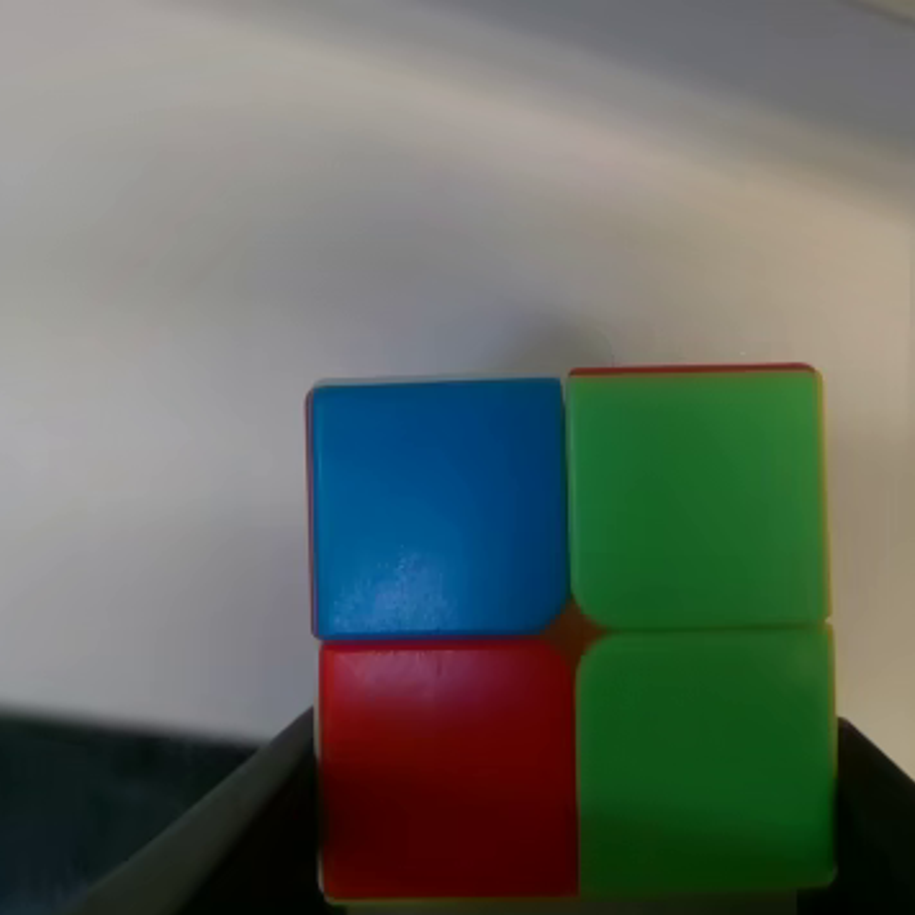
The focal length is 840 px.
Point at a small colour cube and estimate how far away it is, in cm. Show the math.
Position in the image: (435, 456)
Edges: (312, 512), (564, 505)
Size in pixels = √((564 − 312)² + (512 − 505)²) = 252 px
Real size ≈ 2.4 cm
Distance from the camera = focal length × real size / size in pixels = 840 × 2.4 / 252 = 8.0 cm
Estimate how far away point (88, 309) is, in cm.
15.1
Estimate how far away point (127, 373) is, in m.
0.150
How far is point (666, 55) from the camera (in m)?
0.203
